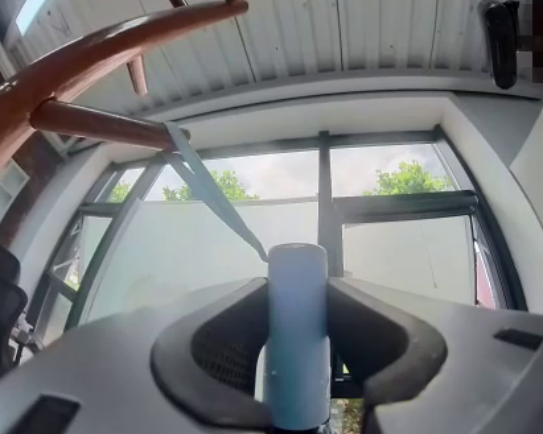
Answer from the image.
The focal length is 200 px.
Q: Check whether the distance from the camera to the point at [344, 157] is below 190 cm. (Y/N)
A: Y
Q: depth from camera for the umbrella handle at [299, 292]
A: Roughly 10.3 cm from the viewpoint.
Q: Where along the depth axis is the point at [243, 24], counting from the camera?
A: That's 106.2 cm.
Q: What's the length of the vector from the umbrella handle at [299, 292] to the point at [235, 249]?
A: approx 115.7 cm
Q: Range to the point at [235, 249]?
A: The point at [235, 249] sits about 122.5 cm away.
Q: What's the straight distance from the point at [435, 176] over to the point at [194, 243]?
A: My estimate is 171.9 cm.
